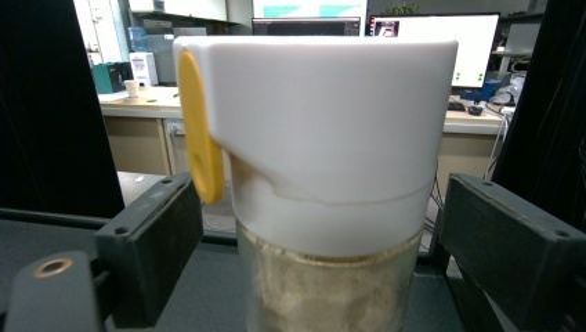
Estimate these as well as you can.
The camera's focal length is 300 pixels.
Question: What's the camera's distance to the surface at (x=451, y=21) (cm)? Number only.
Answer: 160.7

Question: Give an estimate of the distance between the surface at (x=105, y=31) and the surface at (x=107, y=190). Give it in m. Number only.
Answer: 3.032

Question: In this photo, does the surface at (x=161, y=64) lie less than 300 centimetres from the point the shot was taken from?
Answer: no

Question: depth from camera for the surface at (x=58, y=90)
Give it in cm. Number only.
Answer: 106.2

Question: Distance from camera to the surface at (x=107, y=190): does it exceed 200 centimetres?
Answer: no

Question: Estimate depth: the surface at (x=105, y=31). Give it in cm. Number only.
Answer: 342.3

